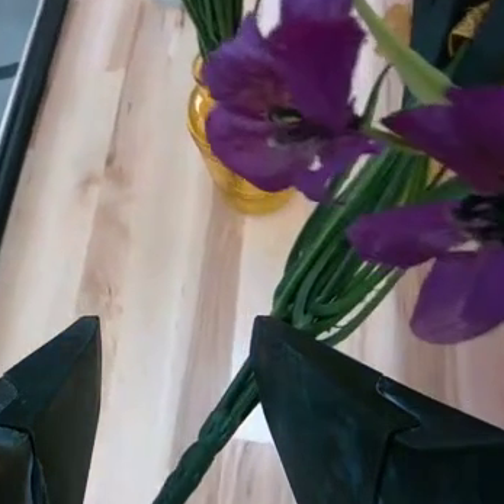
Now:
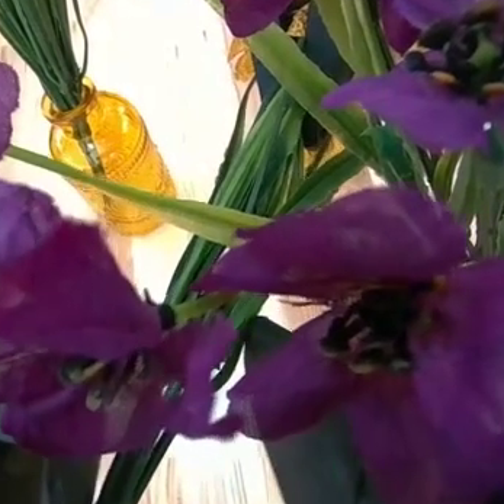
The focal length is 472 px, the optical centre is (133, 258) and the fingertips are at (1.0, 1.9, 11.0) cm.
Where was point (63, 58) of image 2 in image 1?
[231, 17]
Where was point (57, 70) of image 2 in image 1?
[222, 28]
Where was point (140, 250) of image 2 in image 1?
[251, 230]
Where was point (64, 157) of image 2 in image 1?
[201, 121]
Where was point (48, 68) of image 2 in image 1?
[214, 26]
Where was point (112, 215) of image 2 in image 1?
[231, 190]
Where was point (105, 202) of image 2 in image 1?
[228, 175]
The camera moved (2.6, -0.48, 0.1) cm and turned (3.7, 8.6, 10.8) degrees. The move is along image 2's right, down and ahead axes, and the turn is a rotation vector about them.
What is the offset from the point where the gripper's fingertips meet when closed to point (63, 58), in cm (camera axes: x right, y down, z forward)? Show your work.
Same point in image 1: (231, 17)
Lens distortion: small
With the camera's turn undone = (231, 17) rotated by (-3.7, -8.6, -10.8) degrees = (116, 50)
Shift in x = 116 − 63 = 53 px
Pixels from centre = 116 − 133 = -17 px
Depth = (focal length × move right − pixels from centre × move ahead) ÷ shift = (472 × 2.6 − (-17) × 0.1) ÷ 53 = (1227.2 − (-1.7)) ÷ 53 = 1228.9 ÷ 53 = 23.2 cm
Right of the camera = (x − centre x) × depth ÷ focal length = (63 − 133) × 23.2 ÷ 472 = -3.4 cm
Down from the camera = (y − centre y) × depth ÷ focal length = (58 − 258) × 23.2 ÷ 472 = -9.8 cm
From the fingertips = (right, down, depth) − fingertips = (-3.4, -9.8, 23.2) − (1.0, 1.9, 11.0) = (-4.4, -11.7, 12.2) cm
Between the fingers? no
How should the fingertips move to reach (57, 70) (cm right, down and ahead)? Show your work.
Same point in image 1: (222, 28)
Lens distortion: small
With the camera's turn undone = (222, 28) rotated by (-3.7, -8.6, -10.8) degrees = (109, 61)
Shift in x = 109 − 57 = 52 px
Pixels from centre = 109 − 133 = -24 px
Depth = (focal length × move right − pixels from centre × move ahead) ÷ shift = (472 × 2.6 − (-24) × 0.1) ÷ 52 = (1227.2 − (-2.4)) ÷ 52 = 1229.6 ÷ 52 = 23.6 cm
Right of the camera = (x − centre x) × depth ÷ focal length = (57 − 133) × 23.6 ÷ 472 = -3.8 cm
Down from the camera = (y − centre y) × depth ÷ focal length = (70 − 258) × 23.6 ÷ 472 = -9.4 cm
From the fingertips = (right, down, depth) − fingertips = (-3.8, -9.4, 23.6) − (1.0, 1.9, 11.0) = (-4.8, -11.3, 12.6) cm
Between the fingers? no
